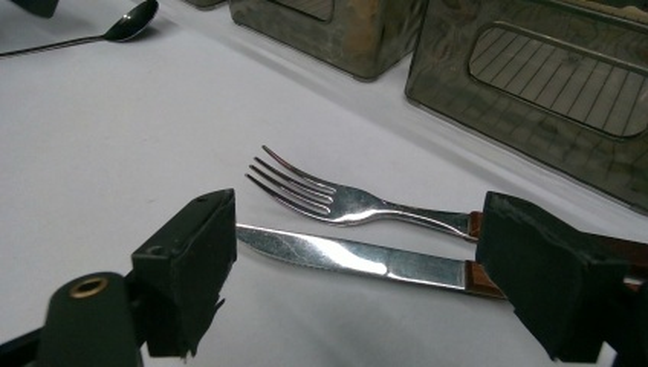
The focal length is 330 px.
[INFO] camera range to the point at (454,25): 16.9 cm
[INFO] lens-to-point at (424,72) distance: 19.6 cm
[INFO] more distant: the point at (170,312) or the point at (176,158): The point at (176,158)
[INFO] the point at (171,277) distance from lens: 6.2 cm
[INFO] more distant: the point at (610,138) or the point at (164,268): The point at (610,138)
